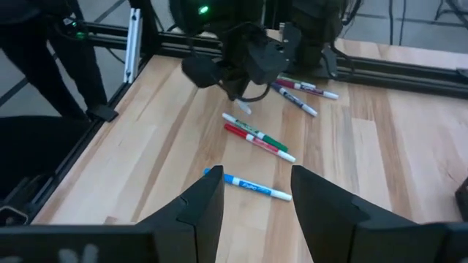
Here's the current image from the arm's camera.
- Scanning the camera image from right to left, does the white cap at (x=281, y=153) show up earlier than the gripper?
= yes
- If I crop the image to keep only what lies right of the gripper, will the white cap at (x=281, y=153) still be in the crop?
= yes
